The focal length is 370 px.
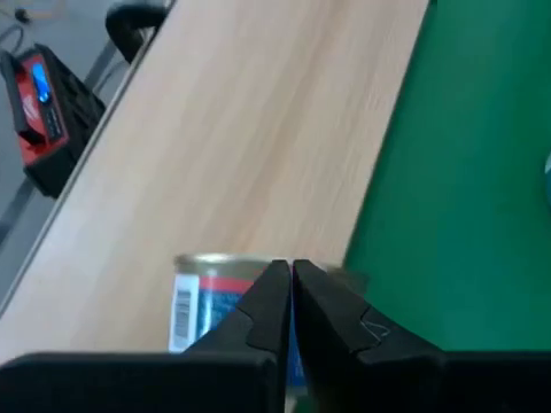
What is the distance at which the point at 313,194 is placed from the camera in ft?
0.727

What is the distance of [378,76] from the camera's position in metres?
0.241

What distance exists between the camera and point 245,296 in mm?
79

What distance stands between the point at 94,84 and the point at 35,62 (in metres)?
0.479

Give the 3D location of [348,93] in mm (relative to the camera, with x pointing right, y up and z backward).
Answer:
(46, 72, -241)

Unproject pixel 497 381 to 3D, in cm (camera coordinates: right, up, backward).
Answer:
(2.1, -1.7, -3.6)

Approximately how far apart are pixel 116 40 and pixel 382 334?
1.296 feet

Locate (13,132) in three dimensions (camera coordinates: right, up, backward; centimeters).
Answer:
(-114.7, 32.4, -155.8)

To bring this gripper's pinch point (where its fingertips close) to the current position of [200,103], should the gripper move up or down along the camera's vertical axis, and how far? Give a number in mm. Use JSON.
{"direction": "up", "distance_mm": 93}

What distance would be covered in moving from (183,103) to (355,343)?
0.238 meters

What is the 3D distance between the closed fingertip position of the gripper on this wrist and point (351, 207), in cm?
11.4

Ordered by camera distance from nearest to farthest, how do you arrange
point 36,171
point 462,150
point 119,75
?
point 462,150
point 36,171
point 119,75

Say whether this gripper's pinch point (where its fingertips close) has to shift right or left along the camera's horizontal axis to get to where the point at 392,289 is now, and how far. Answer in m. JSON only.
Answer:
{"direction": "right", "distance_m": 0.069}

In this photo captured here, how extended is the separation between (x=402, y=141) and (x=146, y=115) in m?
0.187

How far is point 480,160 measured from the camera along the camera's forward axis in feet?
0.844

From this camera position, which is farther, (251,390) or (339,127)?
(339,127)

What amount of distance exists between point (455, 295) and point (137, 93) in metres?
0.259

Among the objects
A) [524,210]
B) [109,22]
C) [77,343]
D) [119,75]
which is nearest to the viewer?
[77,343]

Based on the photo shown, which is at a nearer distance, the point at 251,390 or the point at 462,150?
the point at 251,390

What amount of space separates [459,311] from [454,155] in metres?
0.105

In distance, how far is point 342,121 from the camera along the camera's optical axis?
23.5cm

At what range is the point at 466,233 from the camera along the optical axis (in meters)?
0.242

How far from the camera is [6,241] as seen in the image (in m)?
1.379

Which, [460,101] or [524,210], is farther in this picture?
[460,101]

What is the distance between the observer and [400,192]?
0.260m

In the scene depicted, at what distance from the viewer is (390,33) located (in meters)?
0.252

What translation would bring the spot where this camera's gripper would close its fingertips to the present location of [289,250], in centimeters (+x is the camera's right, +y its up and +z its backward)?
(0.3, -0.5, -10.3)
